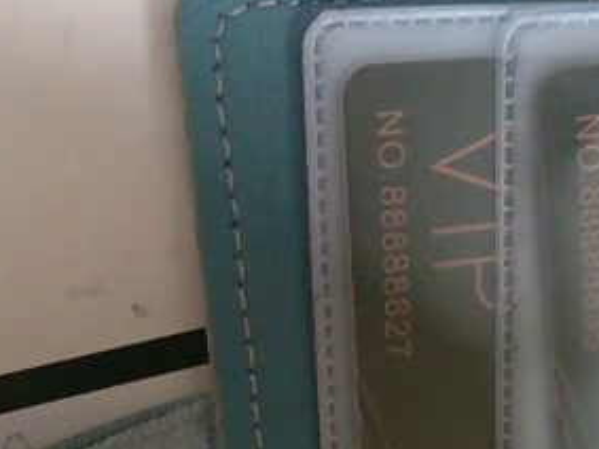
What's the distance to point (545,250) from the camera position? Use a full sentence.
Along the camera's viewing axis, point (545,250) is 85 millimetres out.
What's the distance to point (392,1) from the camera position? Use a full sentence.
Along the camera's viewing axis, point (392,1) is 80 millimetres out.
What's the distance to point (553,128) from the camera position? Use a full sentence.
Along the camera's viewing axis, point (553,128) is 83 millimetres out.
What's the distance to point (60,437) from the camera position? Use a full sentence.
Along the camera's viewing axis, point (60,437) is 85 millimetres out.
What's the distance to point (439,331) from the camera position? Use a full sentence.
Along the camera's viewing axis, point (439,331) is 85 millimetres out.
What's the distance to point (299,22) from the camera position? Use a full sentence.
Along the camera's viewing axis, point (299,22) is 79 millimetres out.
